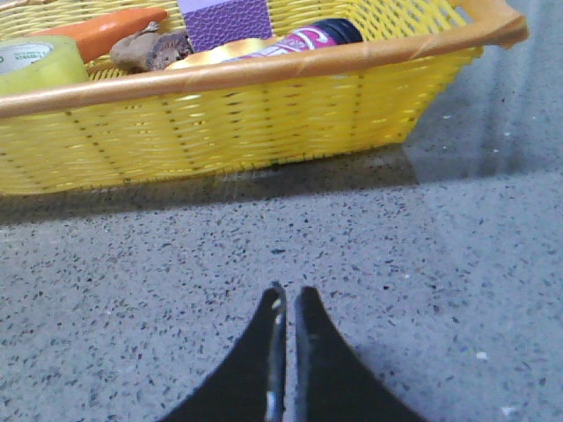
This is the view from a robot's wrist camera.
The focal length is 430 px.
Report the depth value at the dark bottle at pixel column 308, row 38. Give it in centimetres. Return JSON. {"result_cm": 23.2}
Estimate the distance from the camera to the spot at pixel column 116, row 267. Give it in centimetres. Return JSON. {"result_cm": 19.8}
The spot at pixel column 517, row 98 — depth, in centimetres? Return JSON. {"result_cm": 26.9}
If you stretched a string from the dark bottle at pixel column 308, row 38 straight to the spot at pixel column 517, row 98, how long would it be, in centimetres? Return JSON. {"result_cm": 13.9}
Now determine: the spot at pixel column 162, row 137 or the spot at pixel column 497, row 87, which is farther from the camera? Return JSON. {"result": "spot at pixel column 497, row 87"}
From this vantage point, how far off is the spot at pixel column 141, row 250, in centimetres? Return JSON. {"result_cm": 20.6}
Depth reading at the spot at pixel column 334, row 130, in centimetres? Return JSON. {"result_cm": 20.1}
How far away does the spot at pixel column 386, row 324 sit from the point where this was shot, in centimetres? Return JSON. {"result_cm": 15.6}
